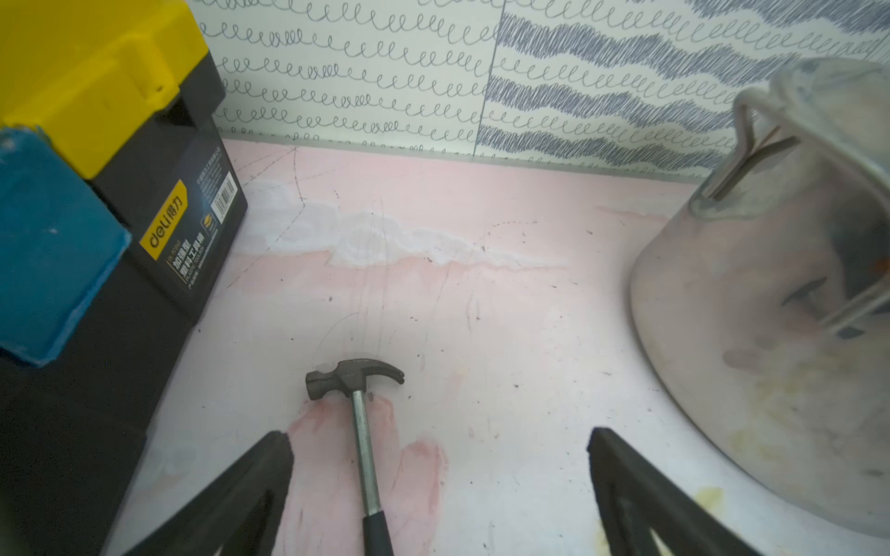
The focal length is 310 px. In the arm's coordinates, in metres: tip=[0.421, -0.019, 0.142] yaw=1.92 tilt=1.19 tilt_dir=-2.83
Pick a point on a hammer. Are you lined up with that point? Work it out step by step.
Hammer: at (359, 433)
Going straight down, the gripper lands at: (423, 503)
Error right in the picture ≈ -0.042 m
Error up in the picture ≈ 0.032 m
Picture right, in the arm's axes = (cos(yaw), sin(yaw)) = (cos(1.92), sin(1.92)) = (-0.342, 0.940)
Picture up, in the arm's axes = (-sin(yaw), cos(yaw)) = (-0.940, -0.342)
Move = error right * picture right + error up * picture up = -0.042 * (-0.342, 0.940) + 0.032 * (-0.940, -0.342) = (-0.016, -0.050) m
New position = tip + move = (0.421, -0.019) + (-0.016, -0.050) = (0.405, -0.069) m
Distance to move = sqrt((-0.016)^2 + (-0.050)^2) = 0.052 m
Lined up (within 0.02 m)? 0.052 >= 0.02, so no
